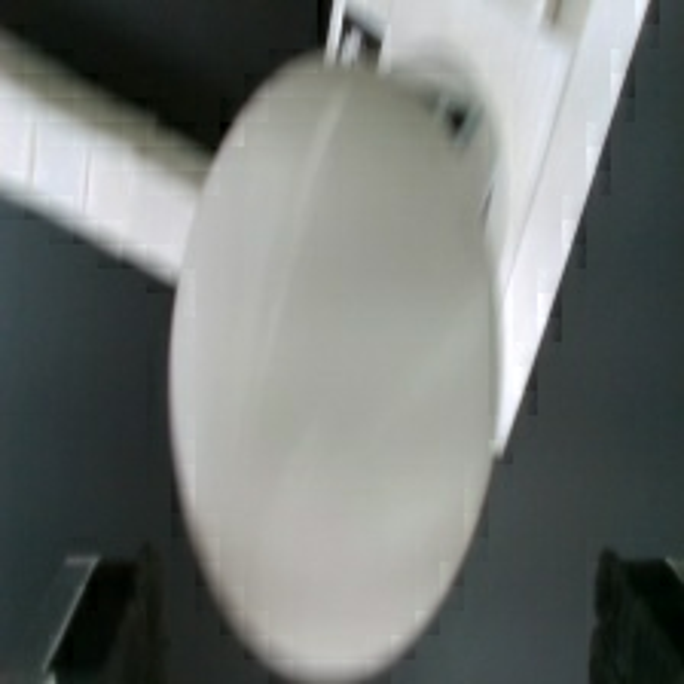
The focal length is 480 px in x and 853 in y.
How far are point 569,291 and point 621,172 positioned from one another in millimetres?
38

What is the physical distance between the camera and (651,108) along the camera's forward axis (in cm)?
21.6

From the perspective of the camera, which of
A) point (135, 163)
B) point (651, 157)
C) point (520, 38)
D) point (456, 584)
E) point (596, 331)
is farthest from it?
point (456, 584)

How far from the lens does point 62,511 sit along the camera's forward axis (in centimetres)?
25.7

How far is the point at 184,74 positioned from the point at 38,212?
78 millimetres

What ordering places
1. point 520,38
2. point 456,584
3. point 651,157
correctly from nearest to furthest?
point 520,38 → point 651,157 → point 456,584

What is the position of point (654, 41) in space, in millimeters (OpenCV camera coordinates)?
(133, -72, 209)

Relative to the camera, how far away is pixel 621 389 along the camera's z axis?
0.828 feet

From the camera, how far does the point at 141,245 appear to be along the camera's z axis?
19.1cm

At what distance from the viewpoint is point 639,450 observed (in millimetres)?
262

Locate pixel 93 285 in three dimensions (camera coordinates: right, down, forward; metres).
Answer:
(-0.119, -0.013, 0.227)

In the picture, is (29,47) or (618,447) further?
(618,447)

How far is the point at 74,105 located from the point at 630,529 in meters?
0.302

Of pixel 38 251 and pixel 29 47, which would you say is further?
pixel 38 251

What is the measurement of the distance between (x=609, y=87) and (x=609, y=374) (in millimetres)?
100

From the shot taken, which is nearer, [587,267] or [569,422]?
[587,267]

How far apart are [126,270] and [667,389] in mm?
274

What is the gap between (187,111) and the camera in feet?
0.685

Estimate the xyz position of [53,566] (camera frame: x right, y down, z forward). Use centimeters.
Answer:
(-16.1, 7.1, 26.5)

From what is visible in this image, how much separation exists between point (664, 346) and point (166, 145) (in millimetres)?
246

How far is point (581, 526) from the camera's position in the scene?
0.273m

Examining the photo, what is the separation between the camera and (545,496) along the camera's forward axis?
0.875 feet

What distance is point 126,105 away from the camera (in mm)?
207
